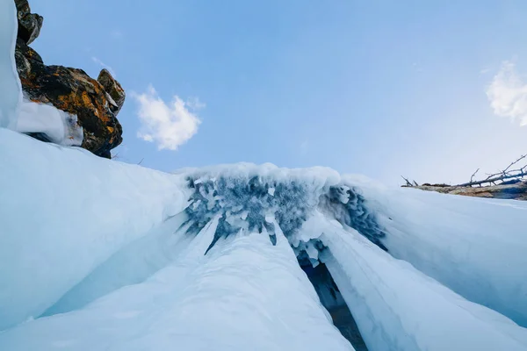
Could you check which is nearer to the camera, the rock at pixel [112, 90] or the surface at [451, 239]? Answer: the surface at [451, 239]
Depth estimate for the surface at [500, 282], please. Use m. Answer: 1.16 m
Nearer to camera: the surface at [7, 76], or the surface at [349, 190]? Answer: the surface at [7, 76]
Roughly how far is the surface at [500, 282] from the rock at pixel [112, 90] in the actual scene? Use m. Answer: 3.58 m
